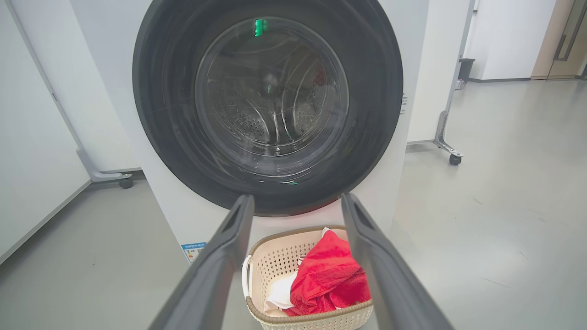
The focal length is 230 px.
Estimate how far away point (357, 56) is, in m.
0.371
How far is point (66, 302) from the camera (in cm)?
54.3
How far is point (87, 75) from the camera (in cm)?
72.9
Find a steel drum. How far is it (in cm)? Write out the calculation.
Pixel: (270, 109)
Opposite edges: (220, 35), (323, 152)
Size in pixels = sqrt((323 - 220)^2 + (152 - 35)^2) = 156 px
Actual size: about 28.6 cm
Depth = focal length * actual size / size in pixels = 230 * 28.6 / 156 = 42.2 cm
